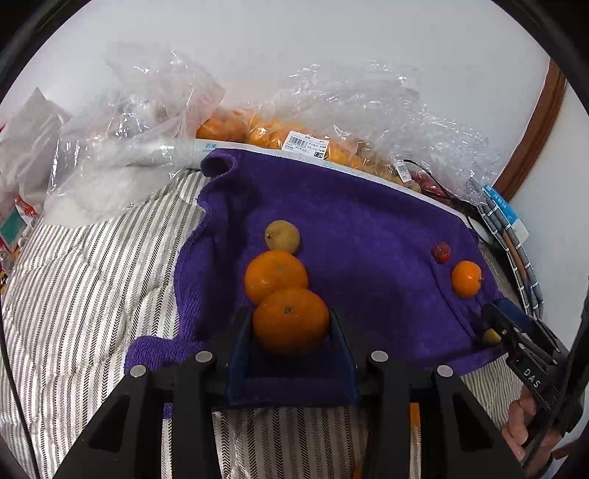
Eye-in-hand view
Prompt: Depth of point <425, 275> from the viewer in millimeters? Reply in plain English.
Response: It's about 215 mm away.

Prompt: What's the distance from my viewpoint to point <268, 139> in millimeters? Reply in plain English.
Response: I'd estimate 276 mm.

Prompt: Judging by depth only, is point <454, 253> nearer to the viewer than point <243, 380>?
Response: no

Prompt: Depth of point <227, 101> from the viewer in millimeters? Reply in plain English.
Response: The camera is 288 mm from point <227, 101>.

Prompt: Say which is more distant from the camera: point <308, 156> or point <151, 137>. Reply in plain English.
Response: Point <308, 156>, by depth.

Prompt: distance from point <454, 253> to point <243, 380> in millimeters? Reply in plain English.
Response: It's about 297 mm.

